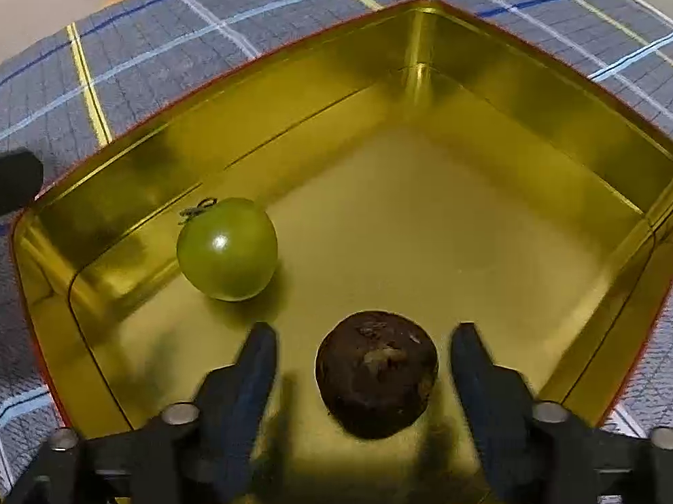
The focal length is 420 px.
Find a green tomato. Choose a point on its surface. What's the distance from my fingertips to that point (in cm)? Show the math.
Where the fingertips would meet: at (364, 340), depth: about 12.9 cm
Green tomato: at (227, 246), depth: about 13.4 cm
Ahead = object depth - fingertip depth = 13.4 - 12.9 = 0.5 cm
Right of the fingertips: about -4.5 cm
Down from the fingertips: about -3.0 cm
Straight-line distance = sqrt(ahead^2 + right^2 + down^2) = sqrt(0.5^2 + (-4.5)^2 + (-3.0)^2) = 5.4 cm
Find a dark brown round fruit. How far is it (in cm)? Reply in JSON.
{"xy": [378, 359], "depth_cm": 11.5}
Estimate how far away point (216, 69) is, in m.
0.24
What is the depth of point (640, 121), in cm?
15.6
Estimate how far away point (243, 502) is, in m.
0.11
